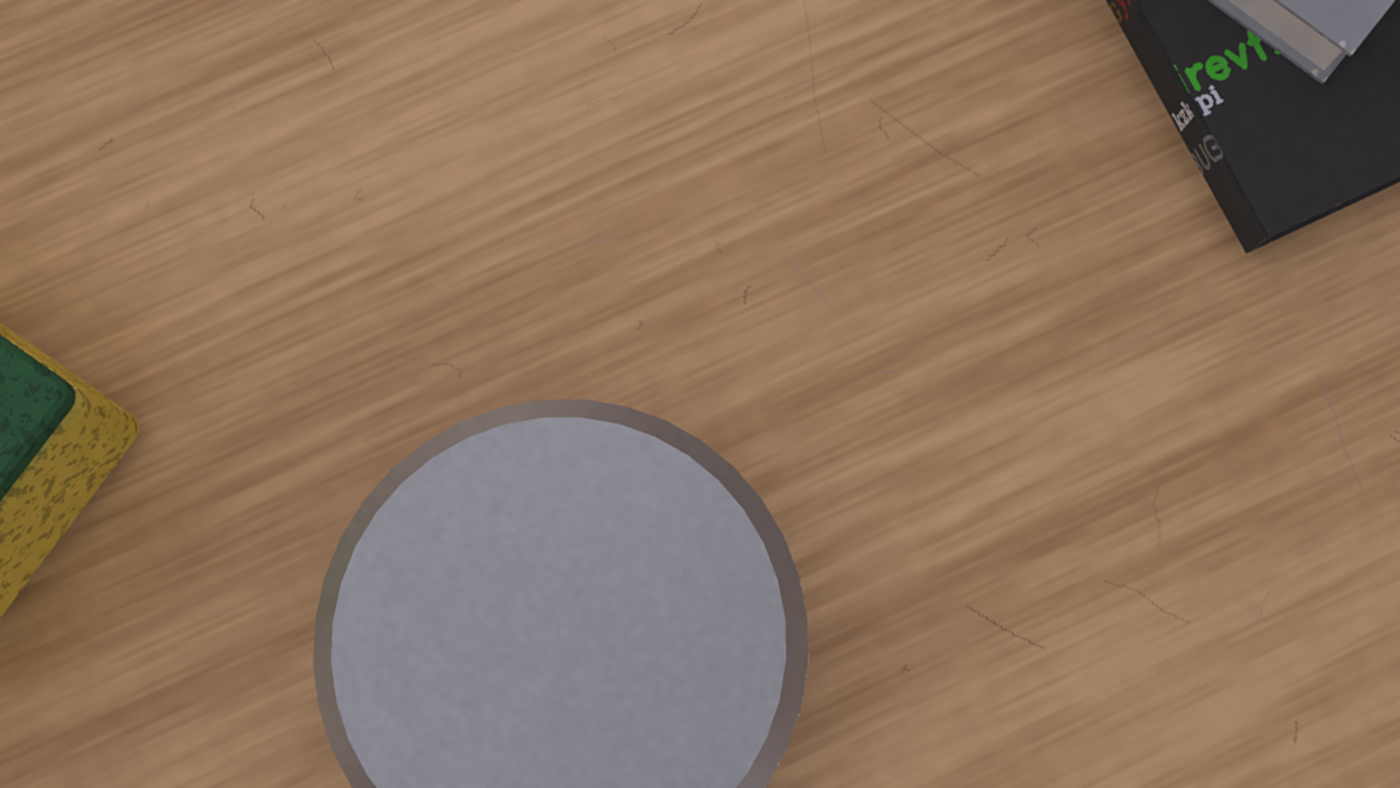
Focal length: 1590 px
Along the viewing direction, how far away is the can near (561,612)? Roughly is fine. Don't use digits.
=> Twenty-seven centimetres.
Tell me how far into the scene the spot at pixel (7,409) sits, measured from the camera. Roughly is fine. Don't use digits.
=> Twenty-seven centimetres.
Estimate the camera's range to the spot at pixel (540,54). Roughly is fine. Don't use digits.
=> Thirty-three centimetres.
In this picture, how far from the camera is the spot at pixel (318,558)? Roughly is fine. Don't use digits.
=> Thirty-one centimetres.
